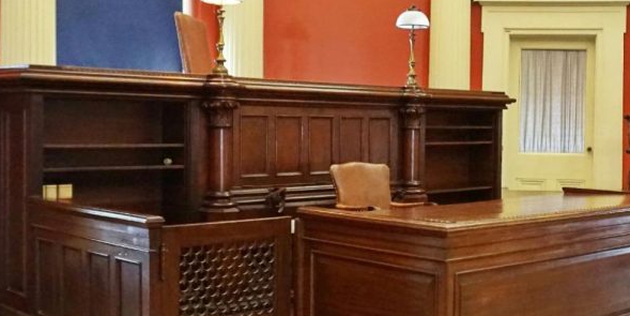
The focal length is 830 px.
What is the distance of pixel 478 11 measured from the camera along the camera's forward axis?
30.3ft

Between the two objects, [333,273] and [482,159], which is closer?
[333,273]

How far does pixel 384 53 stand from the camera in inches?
363

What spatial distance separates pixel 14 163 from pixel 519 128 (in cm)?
613

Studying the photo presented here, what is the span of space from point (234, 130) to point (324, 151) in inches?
33.9

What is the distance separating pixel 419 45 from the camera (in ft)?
30.3

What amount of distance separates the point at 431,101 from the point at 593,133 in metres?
3.14

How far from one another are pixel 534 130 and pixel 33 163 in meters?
6.21

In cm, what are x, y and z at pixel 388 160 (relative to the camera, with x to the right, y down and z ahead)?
(59, 2, 661)

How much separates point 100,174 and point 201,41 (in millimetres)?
1361

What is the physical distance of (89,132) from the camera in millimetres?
5414

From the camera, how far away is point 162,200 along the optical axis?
5.76 metres

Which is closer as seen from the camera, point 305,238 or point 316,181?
point 305,238

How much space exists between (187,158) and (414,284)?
235 cm

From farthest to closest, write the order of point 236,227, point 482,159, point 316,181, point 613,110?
point 613,110
point 482,159
point 316,181
point 236,227

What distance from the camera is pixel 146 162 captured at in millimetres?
5677

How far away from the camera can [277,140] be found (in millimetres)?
5972

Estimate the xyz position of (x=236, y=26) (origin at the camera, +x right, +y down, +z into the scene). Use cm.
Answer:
(-80, -136, 861)

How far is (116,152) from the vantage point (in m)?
5.56

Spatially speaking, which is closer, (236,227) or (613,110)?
(236,227)

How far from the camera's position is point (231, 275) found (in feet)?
13.1

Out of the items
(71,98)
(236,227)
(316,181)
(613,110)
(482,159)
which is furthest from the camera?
(613,110)

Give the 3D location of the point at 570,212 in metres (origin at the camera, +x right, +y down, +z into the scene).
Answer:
(1.28, 0.27, 4.05)
